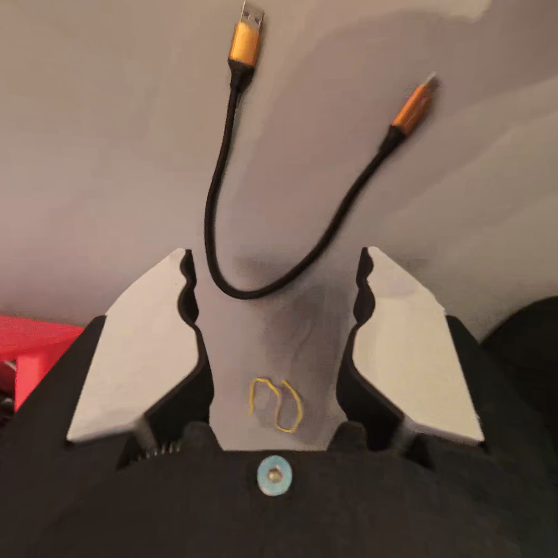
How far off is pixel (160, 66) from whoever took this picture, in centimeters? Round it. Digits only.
17

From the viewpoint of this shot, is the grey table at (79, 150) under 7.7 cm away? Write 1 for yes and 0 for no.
0

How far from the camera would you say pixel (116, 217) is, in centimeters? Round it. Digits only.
18

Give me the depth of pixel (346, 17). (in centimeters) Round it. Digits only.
15

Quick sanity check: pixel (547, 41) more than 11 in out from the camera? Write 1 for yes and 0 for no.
0

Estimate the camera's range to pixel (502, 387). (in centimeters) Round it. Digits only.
7

